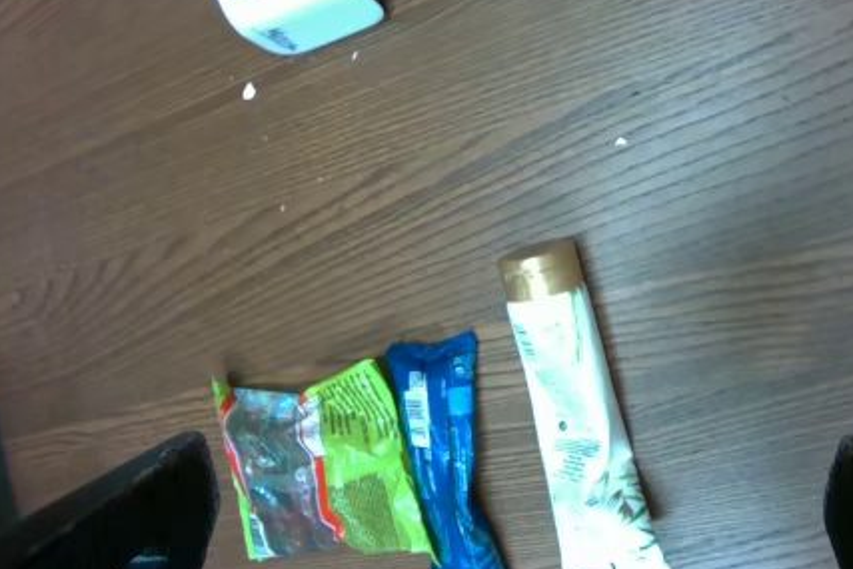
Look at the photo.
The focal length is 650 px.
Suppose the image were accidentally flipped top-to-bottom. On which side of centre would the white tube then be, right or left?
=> right
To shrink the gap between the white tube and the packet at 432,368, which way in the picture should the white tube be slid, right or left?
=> left
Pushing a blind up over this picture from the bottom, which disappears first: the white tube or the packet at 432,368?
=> the white tube
